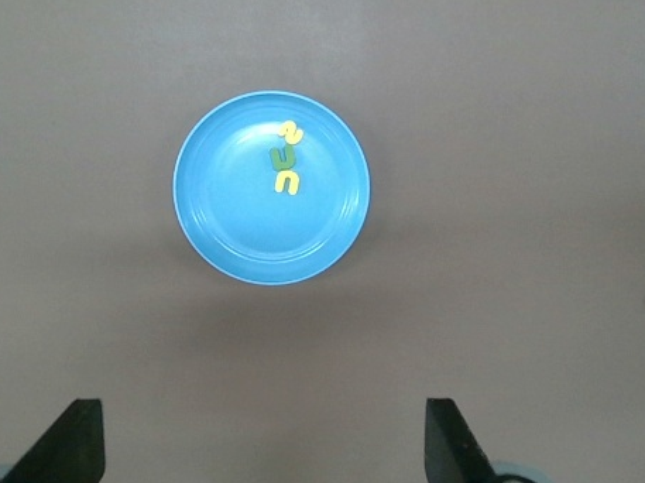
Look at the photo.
Distance from the claw tips to the blue plate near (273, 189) is estimated at 16.2 inches.
